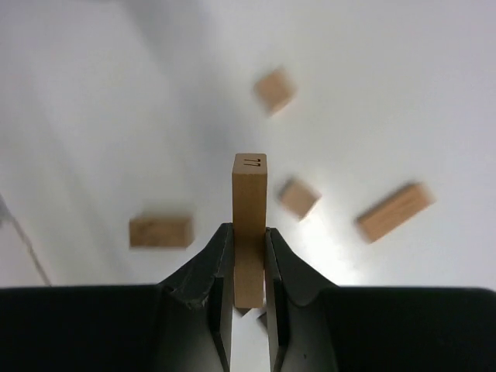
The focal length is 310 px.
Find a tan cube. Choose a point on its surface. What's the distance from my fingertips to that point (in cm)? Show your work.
Where the fingertips would meet: at (247, 234), depth: about 14.9 cm
Tan cube: at (298, 198), depth: about 30.0 cm
Ahead = object depth - fingertip depth = 30.0 - 14.9 = 15.1 cm
Right of the fingertips: about 4.7 cm
Down from the fingertips: about -1.4 cm
Distance = sqrt(ahead^2 + right^2 + down^2) = sqrt(15.1^2 + 4.7^2 + (-1.4)^2) = 15.9 cm
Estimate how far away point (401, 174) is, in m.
0.321
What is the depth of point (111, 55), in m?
0.334
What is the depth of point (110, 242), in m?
0.341
